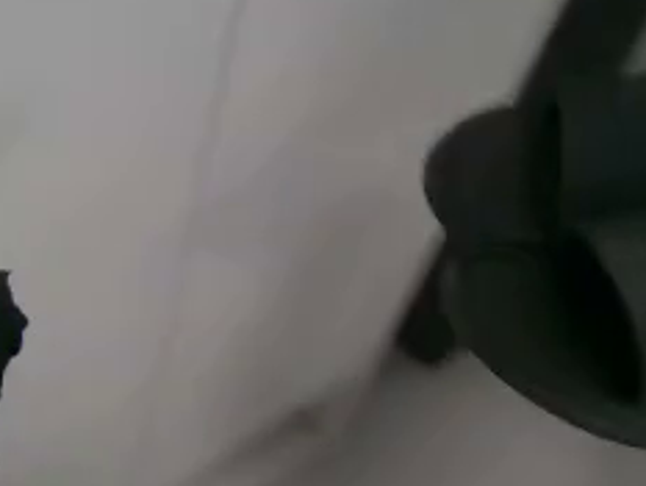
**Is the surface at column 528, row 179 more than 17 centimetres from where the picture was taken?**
Yes

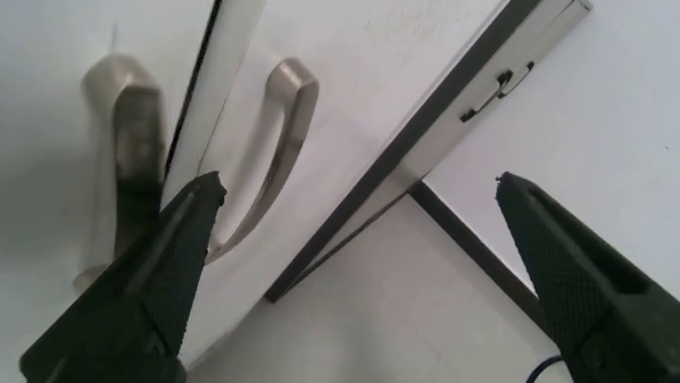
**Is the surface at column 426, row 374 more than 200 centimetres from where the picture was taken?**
No

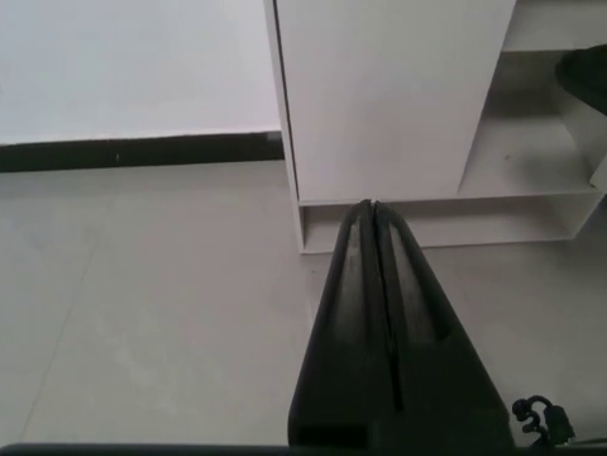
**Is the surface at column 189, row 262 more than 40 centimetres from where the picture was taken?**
Yes

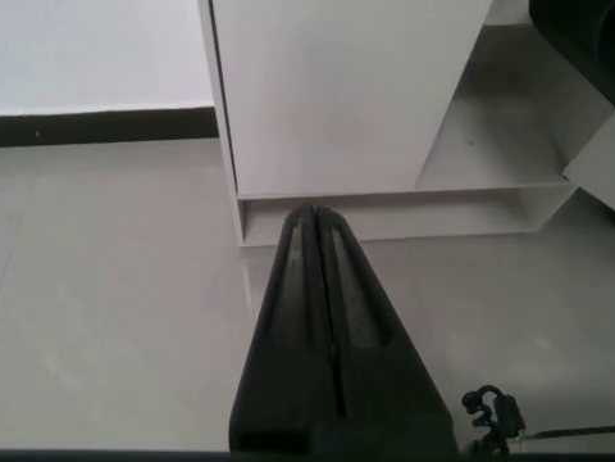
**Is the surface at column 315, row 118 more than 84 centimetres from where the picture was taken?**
No

